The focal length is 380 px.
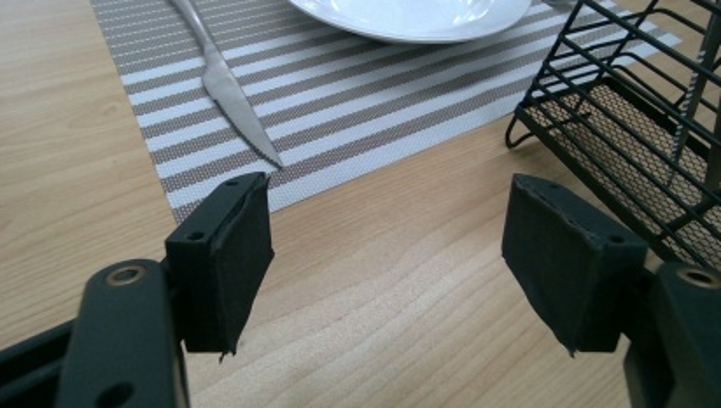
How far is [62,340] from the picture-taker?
6.6 centimetres

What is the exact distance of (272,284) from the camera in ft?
0.577

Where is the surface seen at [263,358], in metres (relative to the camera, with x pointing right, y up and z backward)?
(-0.040, -0.064, -0.157)

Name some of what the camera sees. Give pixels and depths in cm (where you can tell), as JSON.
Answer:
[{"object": "knife", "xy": [223, 81], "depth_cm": 25.4}, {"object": "caddy", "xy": [623, 107]}, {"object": "plate", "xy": [413, 9]}]

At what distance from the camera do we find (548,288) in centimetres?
8.7

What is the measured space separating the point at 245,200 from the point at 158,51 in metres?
0.243

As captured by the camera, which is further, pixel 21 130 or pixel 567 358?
pixel 21 130

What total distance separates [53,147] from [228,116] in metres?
0.097

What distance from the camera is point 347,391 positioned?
0.496ft

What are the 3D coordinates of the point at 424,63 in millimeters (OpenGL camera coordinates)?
(49, 107, -288)

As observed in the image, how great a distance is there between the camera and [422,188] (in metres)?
0.215

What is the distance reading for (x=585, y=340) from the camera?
76 mm

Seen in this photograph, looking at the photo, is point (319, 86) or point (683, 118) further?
point (319, 86)

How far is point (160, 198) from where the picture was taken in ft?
0.652

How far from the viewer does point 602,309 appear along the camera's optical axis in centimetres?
7.4

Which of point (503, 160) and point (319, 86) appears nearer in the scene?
point (503, 160)

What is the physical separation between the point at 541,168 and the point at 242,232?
7.93 inches

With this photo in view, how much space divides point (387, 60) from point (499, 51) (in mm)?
95
